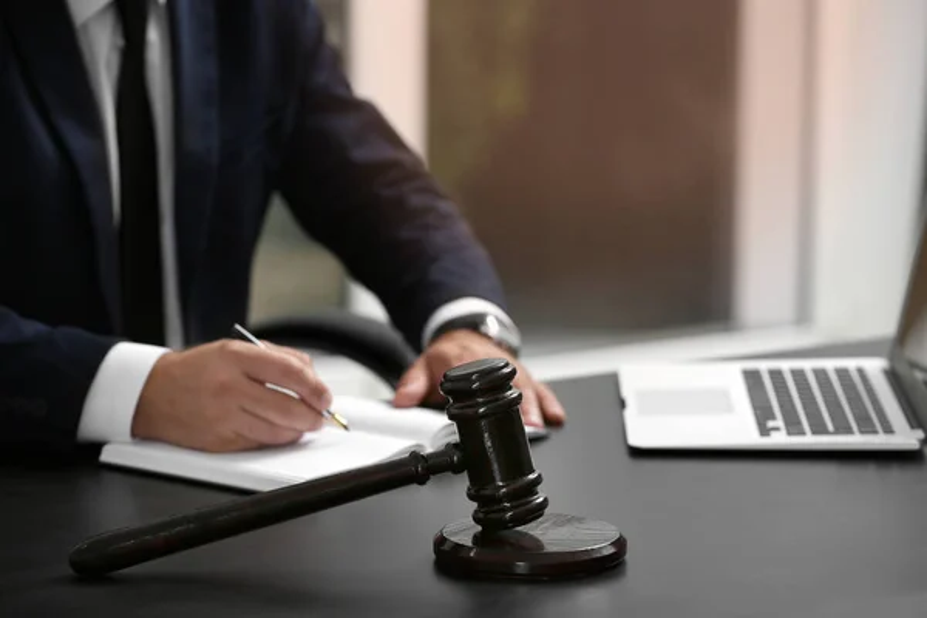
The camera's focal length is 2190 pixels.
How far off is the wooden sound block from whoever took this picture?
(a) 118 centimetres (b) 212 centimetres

a

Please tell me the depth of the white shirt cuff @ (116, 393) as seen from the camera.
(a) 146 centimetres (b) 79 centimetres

a

